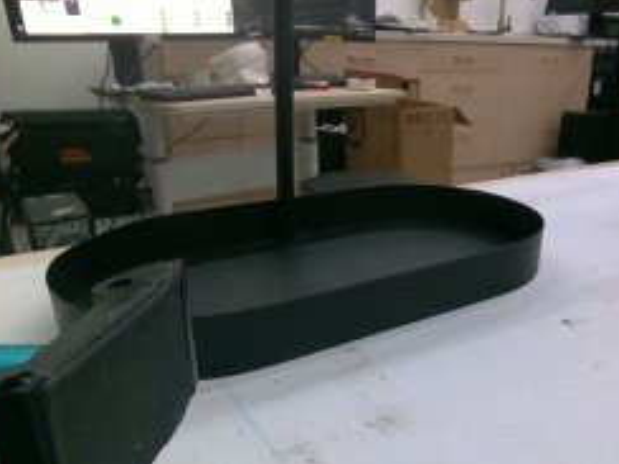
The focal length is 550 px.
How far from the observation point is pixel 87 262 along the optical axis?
330 millimetres

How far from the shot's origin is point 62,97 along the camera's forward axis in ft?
9.197

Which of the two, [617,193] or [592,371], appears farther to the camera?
[617,193]

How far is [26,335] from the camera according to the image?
296 mm

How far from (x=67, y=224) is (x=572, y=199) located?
4.695 ft

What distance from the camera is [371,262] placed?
1.197 ft

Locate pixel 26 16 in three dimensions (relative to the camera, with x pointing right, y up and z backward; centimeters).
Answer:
(-68.7, 52.9, -148.6)

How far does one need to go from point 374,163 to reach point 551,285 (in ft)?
6.613

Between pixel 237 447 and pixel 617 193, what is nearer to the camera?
pixel 237 447

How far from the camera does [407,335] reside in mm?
270

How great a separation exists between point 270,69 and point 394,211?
61.59 inches

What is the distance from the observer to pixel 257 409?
0.220m

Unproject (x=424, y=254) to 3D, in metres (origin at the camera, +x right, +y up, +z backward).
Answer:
(0.080, -0.016, -0.373)

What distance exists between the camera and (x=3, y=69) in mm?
2711

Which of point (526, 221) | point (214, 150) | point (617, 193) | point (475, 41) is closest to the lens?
point (526, 221)

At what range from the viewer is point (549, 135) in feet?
9.959

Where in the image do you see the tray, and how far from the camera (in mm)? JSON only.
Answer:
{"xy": [293, 270], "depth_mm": 359}
